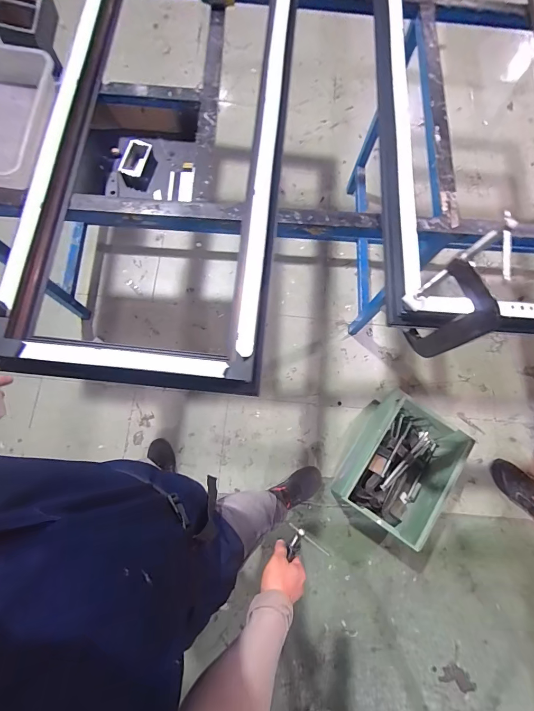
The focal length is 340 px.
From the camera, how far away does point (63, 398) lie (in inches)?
56.53

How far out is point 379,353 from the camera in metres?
1.57

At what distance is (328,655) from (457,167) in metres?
2.31

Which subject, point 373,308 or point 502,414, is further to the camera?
point 502,414

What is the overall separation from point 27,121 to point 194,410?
41.95 inches

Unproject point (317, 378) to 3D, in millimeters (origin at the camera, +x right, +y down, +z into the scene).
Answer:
(228, 104, 1546)

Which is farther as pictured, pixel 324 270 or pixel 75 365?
pixel 324 270

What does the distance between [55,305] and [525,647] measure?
2.30 metres

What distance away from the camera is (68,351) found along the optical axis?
0.65 m

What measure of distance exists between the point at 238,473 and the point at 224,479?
2.38 inches

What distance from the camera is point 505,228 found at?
0.44 m

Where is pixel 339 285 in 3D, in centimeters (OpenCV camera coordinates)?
(34.6, -33.3, 163.1)

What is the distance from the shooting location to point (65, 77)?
0.82 m

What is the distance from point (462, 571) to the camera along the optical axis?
4.482 ft

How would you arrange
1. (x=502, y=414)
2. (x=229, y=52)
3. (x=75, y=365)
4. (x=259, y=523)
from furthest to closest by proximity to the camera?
(x=229, y=52) > (x=502, y=414) > (x=259, y=523) > (x=75, y=365)

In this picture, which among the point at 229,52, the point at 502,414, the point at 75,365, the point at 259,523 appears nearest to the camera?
the point at 75,365

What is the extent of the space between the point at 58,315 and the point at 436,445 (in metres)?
1.66

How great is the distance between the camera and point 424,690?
4.179 ft

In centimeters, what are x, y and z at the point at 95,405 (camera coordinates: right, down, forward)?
(-72.5, 21.3, 144.9)

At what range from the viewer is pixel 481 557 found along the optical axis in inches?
54.15

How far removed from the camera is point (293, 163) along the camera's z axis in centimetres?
173.5

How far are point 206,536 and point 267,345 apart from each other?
108.3 centimetres

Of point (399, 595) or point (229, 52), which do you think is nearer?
point (399, 595)
